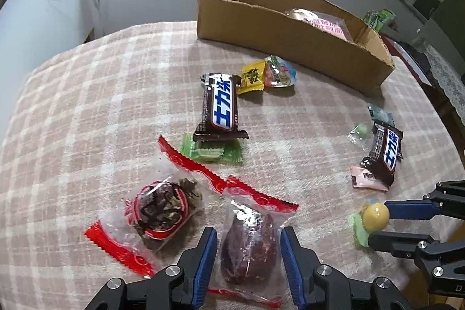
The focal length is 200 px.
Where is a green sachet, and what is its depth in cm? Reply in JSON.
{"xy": [229, 150], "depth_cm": 15.6}
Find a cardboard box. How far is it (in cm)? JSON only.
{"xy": [241, 11], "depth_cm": 16.1}
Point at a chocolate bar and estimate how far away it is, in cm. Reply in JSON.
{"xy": [218, 125], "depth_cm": 14.7}
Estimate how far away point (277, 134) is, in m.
0.175
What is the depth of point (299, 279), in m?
0.074
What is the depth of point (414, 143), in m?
0.225
